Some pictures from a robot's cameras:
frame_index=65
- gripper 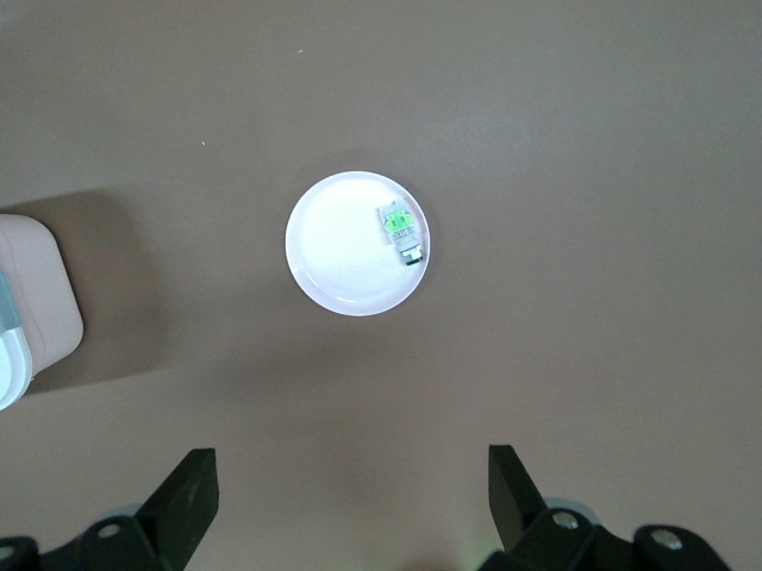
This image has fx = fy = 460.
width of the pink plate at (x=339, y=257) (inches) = 7.3
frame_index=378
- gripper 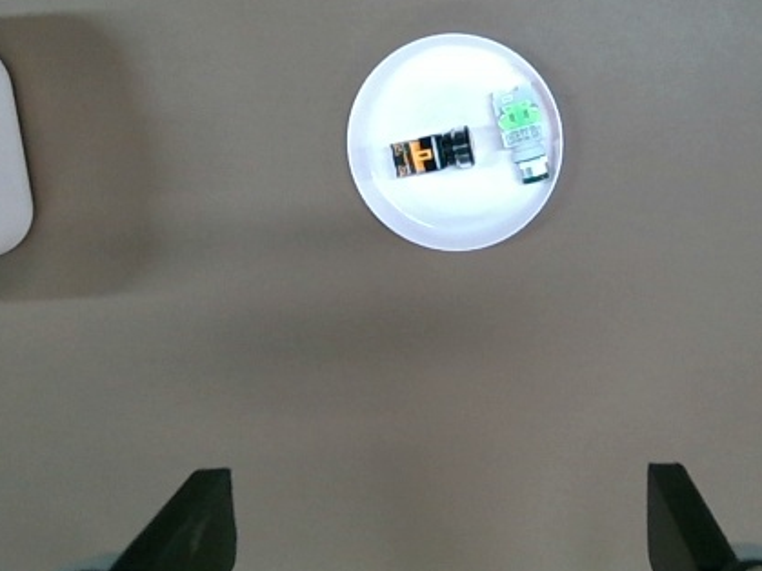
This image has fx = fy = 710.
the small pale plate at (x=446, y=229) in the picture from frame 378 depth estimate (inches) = 24.6
